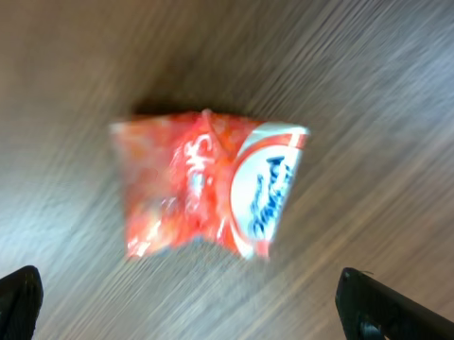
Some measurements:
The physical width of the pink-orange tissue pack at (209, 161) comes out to 60mm.
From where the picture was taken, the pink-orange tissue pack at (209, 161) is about 116mm away.
